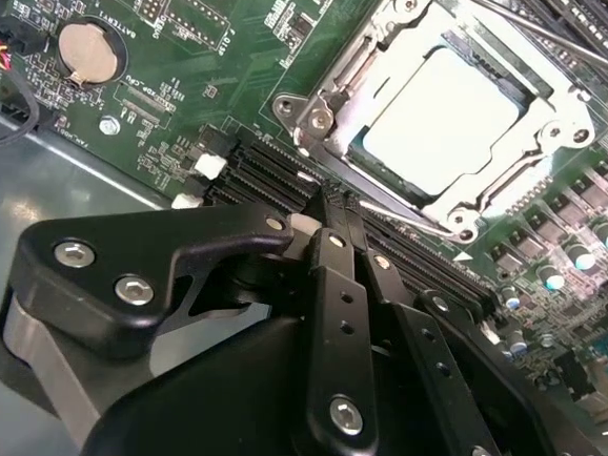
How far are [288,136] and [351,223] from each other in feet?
0.148

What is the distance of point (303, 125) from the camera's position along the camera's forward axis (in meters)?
0.152

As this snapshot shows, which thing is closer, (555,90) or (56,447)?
(555,90)

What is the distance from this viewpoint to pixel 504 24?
0.133 m

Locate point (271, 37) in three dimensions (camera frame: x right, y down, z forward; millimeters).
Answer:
(-11, -64, 141)

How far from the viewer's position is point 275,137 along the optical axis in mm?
161

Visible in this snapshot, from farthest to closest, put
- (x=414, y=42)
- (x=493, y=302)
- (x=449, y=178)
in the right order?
(x=493, y=302)
(x=449, y=178)
(x=414, y=42)

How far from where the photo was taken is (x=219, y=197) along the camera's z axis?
17.0cm

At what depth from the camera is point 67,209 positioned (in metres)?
0.148

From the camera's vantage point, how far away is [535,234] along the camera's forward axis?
0.176 meters

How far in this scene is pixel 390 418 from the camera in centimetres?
7.4

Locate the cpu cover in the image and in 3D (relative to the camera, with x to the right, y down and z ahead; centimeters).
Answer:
(558,111), at (8.9, -4.1, 14.5)

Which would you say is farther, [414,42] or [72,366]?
[414,42]

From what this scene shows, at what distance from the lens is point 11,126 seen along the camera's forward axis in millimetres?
156

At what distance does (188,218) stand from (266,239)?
0.065 feet

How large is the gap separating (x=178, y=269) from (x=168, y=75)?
95 millimetres

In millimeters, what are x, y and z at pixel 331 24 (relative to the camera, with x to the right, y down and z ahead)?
(9, -67, 138)

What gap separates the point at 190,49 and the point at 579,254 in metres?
0.173
